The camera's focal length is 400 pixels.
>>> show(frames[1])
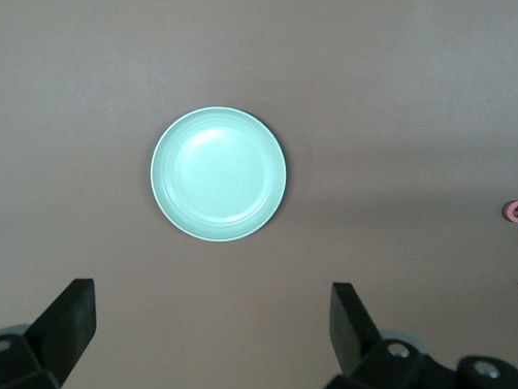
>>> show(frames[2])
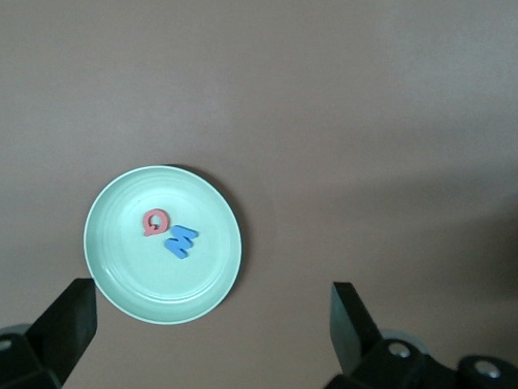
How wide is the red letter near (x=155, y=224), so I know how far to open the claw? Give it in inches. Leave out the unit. 1.4
